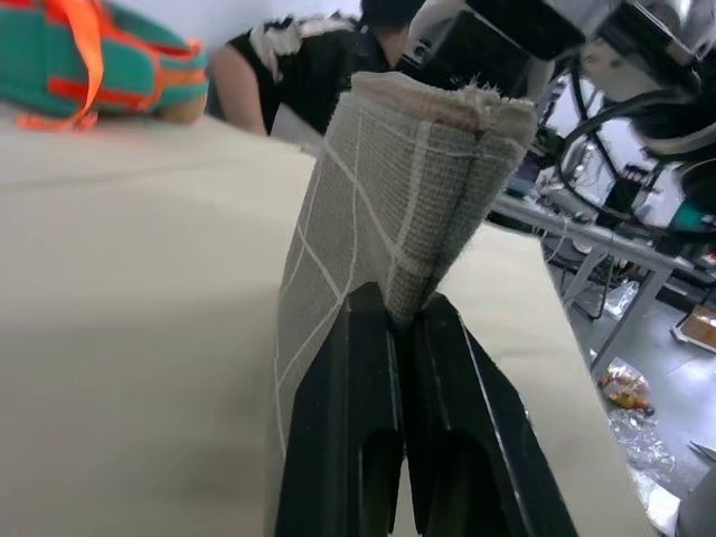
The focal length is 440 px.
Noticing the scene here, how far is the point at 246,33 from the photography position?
97.9 cm

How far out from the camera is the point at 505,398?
6.4 centimetres

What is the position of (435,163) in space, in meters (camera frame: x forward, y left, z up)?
(0.068, -0.012, 0.016)

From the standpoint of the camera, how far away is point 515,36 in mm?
183

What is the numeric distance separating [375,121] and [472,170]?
37 mm

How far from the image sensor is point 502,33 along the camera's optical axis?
0.184 metres

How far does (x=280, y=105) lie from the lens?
1.038 metres

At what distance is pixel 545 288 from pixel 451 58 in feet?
1.008

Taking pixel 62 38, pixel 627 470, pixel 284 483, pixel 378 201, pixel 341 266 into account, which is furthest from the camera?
pixel 62 38

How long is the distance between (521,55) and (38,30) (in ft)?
1.519

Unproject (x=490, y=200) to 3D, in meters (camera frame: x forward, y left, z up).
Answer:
(0.070, -0.021, 0.011)

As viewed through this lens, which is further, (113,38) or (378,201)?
(113,38)

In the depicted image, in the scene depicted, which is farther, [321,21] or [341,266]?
[321,21]

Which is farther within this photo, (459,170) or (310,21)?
(310,21)

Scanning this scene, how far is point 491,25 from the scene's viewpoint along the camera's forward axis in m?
0.184

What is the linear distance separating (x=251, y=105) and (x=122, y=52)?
565 millimetres

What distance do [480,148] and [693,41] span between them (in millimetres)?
222

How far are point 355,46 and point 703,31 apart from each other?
2.858 ft

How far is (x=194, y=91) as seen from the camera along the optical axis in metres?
0.568

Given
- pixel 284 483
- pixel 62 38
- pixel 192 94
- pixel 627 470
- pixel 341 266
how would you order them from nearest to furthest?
1. pixel 284 483
2. pixel 341 266
3. pixel 627 470
4. pixel 62 38
5. pixel 192 94

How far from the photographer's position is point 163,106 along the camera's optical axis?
55.0 cm

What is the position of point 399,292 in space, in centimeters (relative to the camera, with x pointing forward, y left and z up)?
(7.4, -0.7, -0.4)

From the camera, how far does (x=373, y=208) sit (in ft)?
0.292
